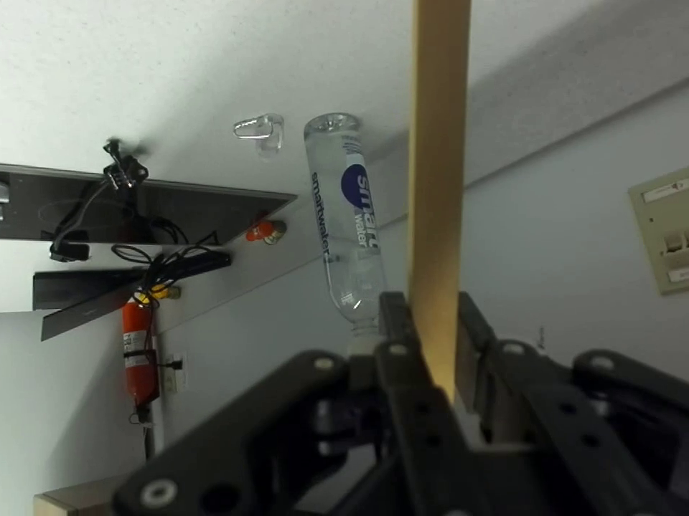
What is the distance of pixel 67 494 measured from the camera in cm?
135.7

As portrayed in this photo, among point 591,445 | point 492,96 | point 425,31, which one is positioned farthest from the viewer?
point 492,96

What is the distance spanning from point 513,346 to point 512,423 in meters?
0.02

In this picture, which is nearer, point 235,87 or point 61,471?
point 235,87

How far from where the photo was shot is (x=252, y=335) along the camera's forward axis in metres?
1.20

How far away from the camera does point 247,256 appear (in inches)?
47.48

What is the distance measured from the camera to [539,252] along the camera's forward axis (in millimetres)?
634

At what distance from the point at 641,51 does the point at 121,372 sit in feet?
5.31

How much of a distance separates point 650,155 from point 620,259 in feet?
0.36

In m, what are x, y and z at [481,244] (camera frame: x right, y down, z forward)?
(0.179, -0.018, 0.698)

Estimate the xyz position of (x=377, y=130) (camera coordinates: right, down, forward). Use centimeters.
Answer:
(4.7, -18.4, 75.6)

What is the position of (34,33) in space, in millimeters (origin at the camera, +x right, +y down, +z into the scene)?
(-278, -202, 462)

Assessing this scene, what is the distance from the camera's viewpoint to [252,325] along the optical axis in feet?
3.90

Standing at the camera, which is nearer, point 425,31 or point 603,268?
point 425,31

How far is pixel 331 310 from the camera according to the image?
96.3 cm

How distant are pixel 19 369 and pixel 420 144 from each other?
1.70 m

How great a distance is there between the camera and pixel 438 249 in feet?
0.49

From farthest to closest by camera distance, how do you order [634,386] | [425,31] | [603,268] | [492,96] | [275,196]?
[275,196] → [492,96] → [603,268] → [425,31] → [634,386]

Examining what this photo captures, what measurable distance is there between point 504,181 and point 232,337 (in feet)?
2.68

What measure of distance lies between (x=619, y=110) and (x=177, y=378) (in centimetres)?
133.5

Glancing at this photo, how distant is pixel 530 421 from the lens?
0.325 ft

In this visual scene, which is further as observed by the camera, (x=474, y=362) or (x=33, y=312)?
(x=33, y=312)

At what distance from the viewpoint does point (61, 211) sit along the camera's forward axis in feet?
2.77
